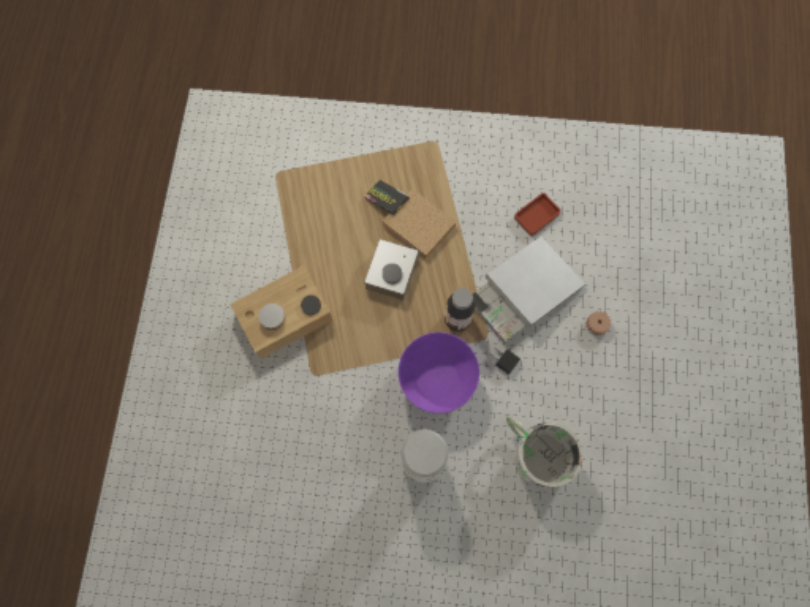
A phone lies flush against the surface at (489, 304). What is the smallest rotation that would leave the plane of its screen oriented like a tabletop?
1 deg.

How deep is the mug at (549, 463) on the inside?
7.4 cm.

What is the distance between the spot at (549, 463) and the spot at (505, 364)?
16.8 cm.

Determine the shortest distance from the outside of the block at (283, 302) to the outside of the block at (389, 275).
7.3 cm.

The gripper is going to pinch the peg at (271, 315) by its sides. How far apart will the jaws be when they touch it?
3.9 cm.

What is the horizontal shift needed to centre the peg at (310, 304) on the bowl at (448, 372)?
23.0 cm.

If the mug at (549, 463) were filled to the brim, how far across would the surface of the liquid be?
8.3 cm.

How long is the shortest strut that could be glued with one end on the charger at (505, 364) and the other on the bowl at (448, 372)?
4.2 cm.

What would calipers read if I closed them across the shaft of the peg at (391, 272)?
3.3 cm.

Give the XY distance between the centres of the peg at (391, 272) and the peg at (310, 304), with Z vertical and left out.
14.1 cm.

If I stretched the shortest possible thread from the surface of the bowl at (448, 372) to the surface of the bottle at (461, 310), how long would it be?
2.4 cm.

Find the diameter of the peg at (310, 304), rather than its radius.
3.2 cm.

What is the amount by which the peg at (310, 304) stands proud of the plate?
0.6 cm.

